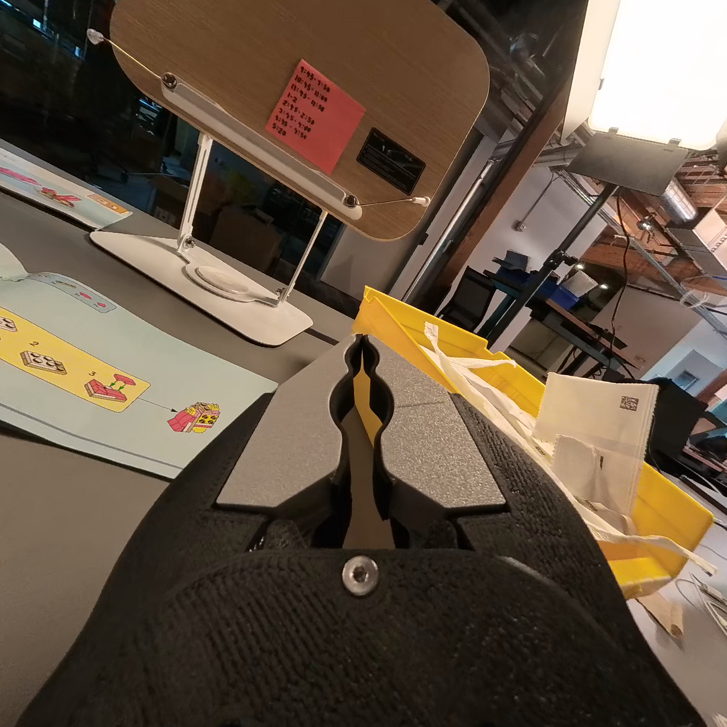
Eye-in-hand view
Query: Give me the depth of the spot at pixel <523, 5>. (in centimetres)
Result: 247 centimetres
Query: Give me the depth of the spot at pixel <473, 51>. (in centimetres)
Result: 33 centimetres
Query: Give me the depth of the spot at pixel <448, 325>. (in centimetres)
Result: 40 centimetres
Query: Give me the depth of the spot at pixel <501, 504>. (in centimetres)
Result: 6 centimetres
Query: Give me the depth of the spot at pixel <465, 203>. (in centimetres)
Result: 409 centimetres
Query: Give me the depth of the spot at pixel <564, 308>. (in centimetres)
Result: 195 centimetres
